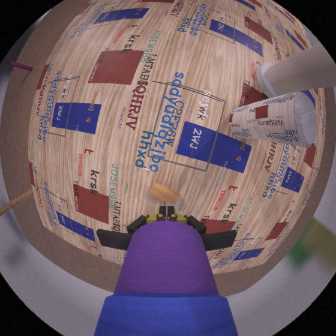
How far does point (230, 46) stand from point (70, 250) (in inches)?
123.87

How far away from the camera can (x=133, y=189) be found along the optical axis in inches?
8.18

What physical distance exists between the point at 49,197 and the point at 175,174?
345mm

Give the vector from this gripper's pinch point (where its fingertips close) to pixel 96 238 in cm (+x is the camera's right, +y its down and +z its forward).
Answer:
(-18.6, 13.2, 10.9)

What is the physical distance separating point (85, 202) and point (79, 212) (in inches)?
1.71

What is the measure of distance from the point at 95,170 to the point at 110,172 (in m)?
0.03

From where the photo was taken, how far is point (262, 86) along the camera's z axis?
0.15 m

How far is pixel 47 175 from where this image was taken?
0.20 m

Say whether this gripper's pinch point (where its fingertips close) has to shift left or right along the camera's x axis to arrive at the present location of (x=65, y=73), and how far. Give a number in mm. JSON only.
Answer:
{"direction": "left", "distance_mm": 220}

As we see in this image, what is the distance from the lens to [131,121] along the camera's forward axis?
0.584 feet

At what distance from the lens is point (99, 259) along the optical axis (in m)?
1.51

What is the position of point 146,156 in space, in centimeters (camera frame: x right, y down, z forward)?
(-3.4, -1.9, 19.3)

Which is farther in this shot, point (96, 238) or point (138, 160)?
point (96, 238)

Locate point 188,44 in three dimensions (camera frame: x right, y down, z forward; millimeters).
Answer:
(37, -223, 138)

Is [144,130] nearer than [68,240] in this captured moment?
Yes

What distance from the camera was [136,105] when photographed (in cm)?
17.1

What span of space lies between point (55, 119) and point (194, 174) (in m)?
0.31

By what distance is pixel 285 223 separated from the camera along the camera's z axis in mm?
254

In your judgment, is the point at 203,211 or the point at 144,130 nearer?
the point at 144,130

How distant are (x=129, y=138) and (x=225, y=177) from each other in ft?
0.58

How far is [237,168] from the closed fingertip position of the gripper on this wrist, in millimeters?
152

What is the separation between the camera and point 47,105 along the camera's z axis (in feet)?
0.52

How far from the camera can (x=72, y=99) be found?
161 millimetres

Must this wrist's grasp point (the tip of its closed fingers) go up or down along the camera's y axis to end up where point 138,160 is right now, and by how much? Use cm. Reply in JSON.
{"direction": "up", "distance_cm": 6.6}

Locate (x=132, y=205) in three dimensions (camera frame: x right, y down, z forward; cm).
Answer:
(-6.6, 6.9, 21.6)
